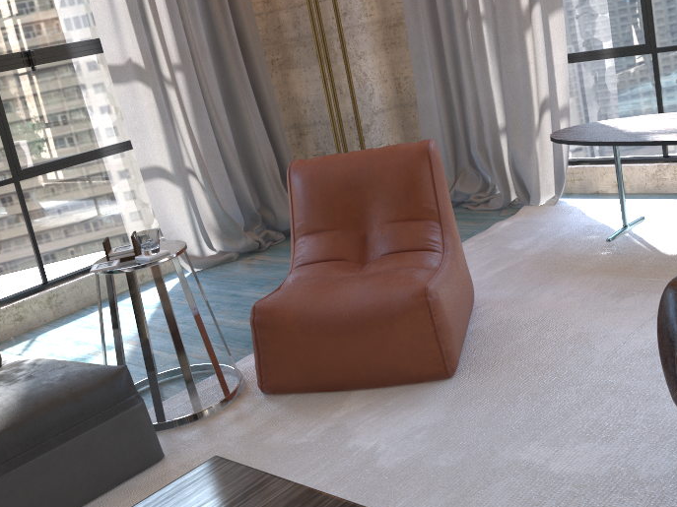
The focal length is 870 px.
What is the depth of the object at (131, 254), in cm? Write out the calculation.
Edge pixels: (91, 272), (171, 249)
Real size ~ 31.0 cm
Size in the image = sqrt((171 - 91)**2 + (272 - 249)**2) = 83 px
Depth = focal length * real size / size in the image = 870 * 31.0 / 83 = 324.9 cm
